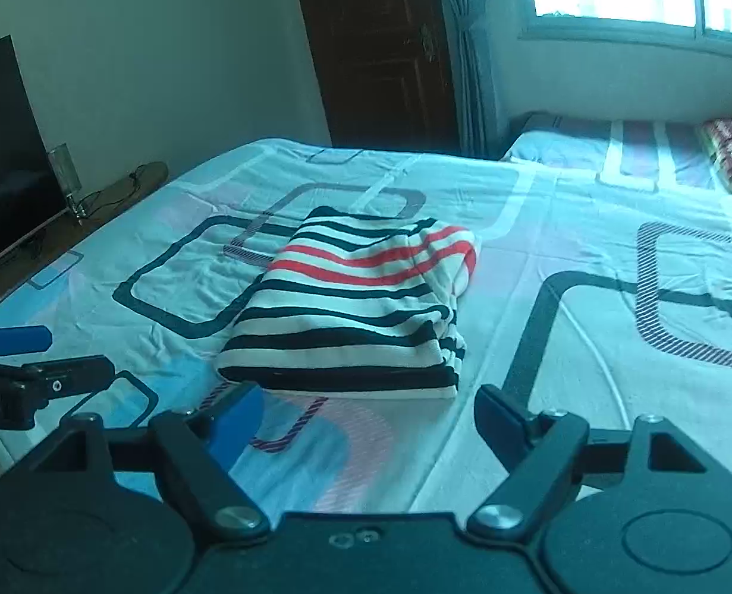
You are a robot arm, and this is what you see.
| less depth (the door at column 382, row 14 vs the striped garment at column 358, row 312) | The striped garment. |
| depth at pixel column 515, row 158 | 4.8 feet. |
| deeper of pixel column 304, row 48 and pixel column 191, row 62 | Pixel column 304, row 48. |
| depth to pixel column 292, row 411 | 1.4 feet. |
